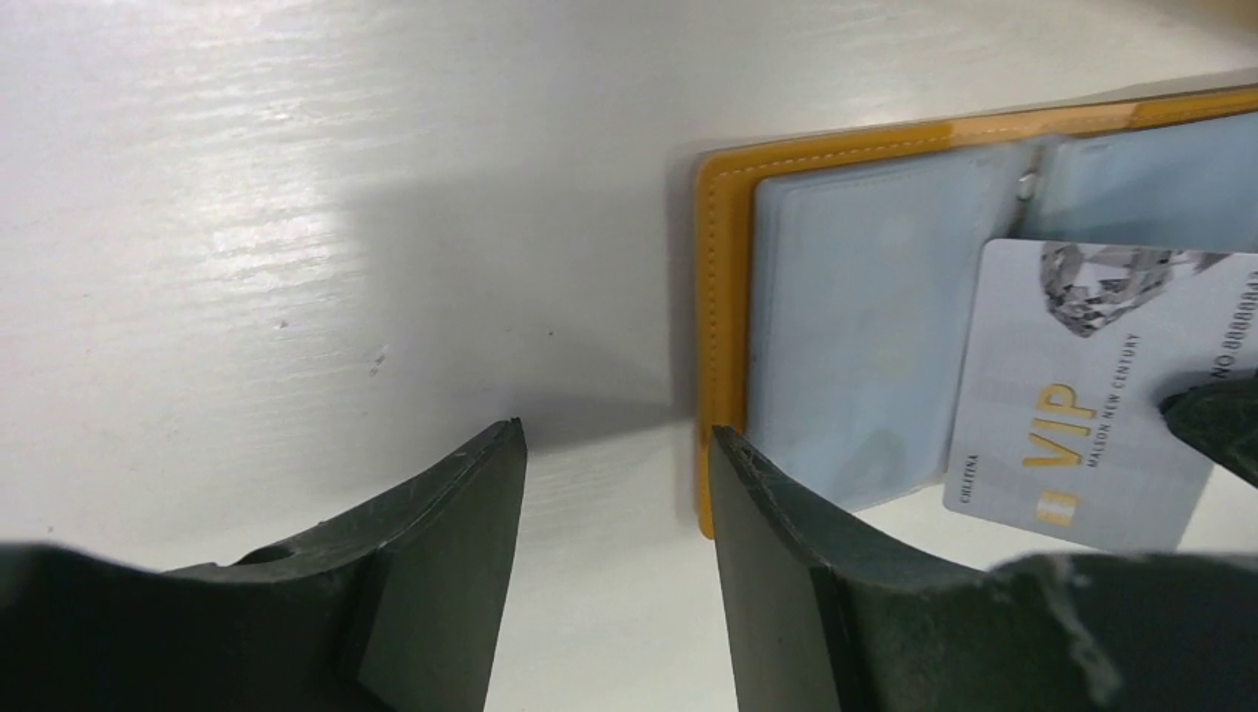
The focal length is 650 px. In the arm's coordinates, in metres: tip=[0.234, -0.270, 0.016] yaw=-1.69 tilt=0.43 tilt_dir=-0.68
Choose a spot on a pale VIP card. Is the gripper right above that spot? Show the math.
Pale VIP card: at (1111, 325)
Going straight down, the gripper lands at: (614, 424)
Gap right in the image ≈ 0.112 m
Gap up in the image ≈ 0.023 m
Image right, in the arm's axes = (cos(yaw), sin(yaw)) = (cos(-1.69), sin(-1.69)) = (-0.119, -0.993)
Image up, in the arm's axes = (-sin(yaw), cos(yaw)) = (0.993, -0.119)
Move = gap right · image right + gap up · image up = 0.112 · (-0.119, -0.993) + 0.023 · (0.993, -0.119) = (0.010, -0.114) m
Target = tip + move = (0.234, -0.270) + (0.010, -0.114) = (0.244, -0.384) m
Distance to move = √(0.010² + (-0.114)²) = 0.114 m
Lined up (within 0.02 m)? 0.114 ≥ 0.02, so no
